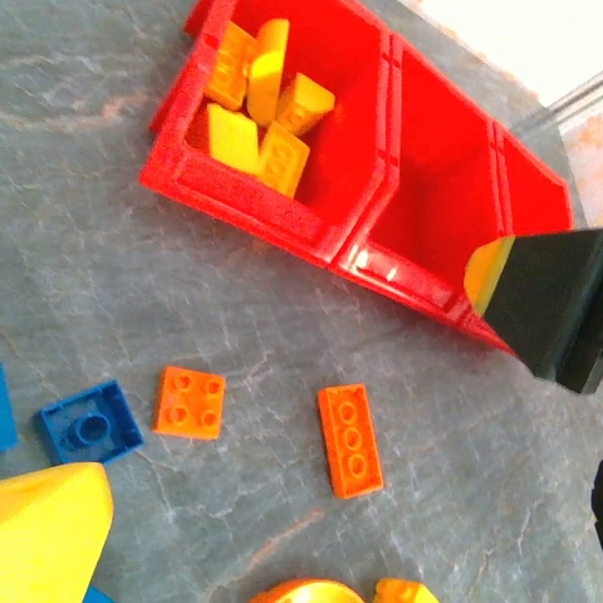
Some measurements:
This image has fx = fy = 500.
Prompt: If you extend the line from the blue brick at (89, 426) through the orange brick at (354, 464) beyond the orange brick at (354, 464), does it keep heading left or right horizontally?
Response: right

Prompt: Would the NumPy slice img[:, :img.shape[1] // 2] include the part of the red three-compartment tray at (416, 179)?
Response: no

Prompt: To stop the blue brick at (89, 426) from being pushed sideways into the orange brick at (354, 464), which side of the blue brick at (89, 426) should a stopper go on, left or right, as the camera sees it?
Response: right

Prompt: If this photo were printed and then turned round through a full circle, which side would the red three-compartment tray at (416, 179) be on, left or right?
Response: right

